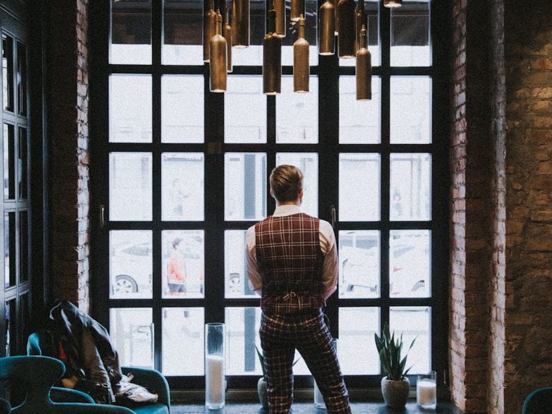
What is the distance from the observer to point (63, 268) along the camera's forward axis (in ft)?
12.8

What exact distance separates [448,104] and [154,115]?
2.07m

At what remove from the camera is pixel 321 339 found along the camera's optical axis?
316 cm

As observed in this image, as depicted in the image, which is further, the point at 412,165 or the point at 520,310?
the point at 412,165

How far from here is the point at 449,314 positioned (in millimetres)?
4317

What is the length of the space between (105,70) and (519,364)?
331 centimetres

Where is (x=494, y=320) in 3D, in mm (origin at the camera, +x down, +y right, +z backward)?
(715, 1381, -3838)

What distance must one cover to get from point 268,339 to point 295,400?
4.03 ft

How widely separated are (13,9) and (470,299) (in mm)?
3282

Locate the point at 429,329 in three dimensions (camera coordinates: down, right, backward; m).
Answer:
(0.88, 1.10, -4.36)

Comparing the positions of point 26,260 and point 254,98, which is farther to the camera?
point 254,98

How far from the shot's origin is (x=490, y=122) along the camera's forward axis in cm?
391

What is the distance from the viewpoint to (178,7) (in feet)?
14.1

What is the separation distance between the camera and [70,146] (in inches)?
154

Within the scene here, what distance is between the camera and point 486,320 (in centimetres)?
396

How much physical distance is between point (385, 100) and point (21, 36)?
2.39 meters

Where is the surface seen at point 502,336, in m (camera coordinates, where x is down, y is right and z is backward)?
(0.79, 1.38, -3.70)

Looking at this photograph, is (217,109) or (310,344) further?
(217,109)

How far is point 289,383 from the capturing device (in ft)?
10.6

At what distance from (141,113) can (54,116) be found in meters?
0.61

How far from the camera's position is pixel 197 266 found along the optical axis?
4.30 meters
